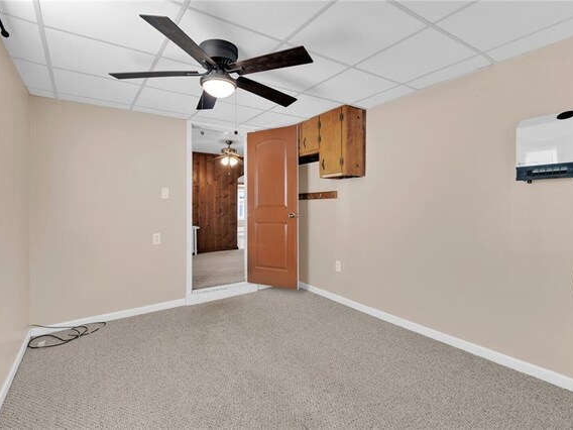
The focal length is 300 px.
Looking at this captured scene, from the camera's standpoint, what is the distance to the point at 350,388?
1.98 metres

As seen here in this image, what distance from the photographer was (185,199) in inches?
146

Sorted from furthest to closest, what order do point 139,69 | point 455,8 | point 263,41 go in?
point 139,69 → point 263,41 → point 455,8

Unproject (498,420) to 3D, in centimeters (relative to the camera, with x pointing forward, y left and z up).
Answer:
(168, -120, -116)

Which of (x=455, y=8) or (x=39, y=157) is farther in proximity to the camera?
(x=39, y=157)

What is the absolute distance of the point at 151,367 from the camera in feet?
7.34

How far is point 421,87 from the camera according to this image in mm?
2720

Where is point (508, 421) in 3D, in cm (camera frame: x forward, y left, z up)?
(167, -125, -116)

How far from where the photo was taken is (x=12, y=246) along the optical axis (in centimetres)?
222

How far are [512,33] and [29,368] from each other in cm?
406

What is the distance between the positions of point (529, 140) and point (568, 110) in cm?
26

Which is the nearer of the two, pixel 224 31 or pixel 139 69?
pixel 224 31

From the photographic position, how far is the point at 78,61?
2.21 metres

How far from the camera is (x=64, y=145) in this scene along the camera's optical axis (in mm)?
2985

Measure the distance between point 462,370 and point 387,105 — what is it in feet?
8.18

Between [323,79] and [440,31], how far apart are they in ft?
3.11

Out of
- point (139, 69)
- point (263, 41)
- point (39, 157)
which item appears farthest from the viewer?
point (39, 157)

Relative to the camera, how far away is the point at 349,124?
3296 millimetres

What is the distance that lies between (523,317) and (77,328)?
3920 millimetres

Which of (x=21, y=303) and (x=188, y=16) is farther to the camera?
(x=21, y=303)

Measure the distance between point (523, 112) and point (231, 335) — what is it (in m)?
2.97

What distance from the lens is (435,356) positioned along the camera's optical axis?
7.82 ft

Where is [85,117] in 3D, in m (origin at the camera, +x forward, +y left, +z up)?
(3.09, 2.08, 1.01)
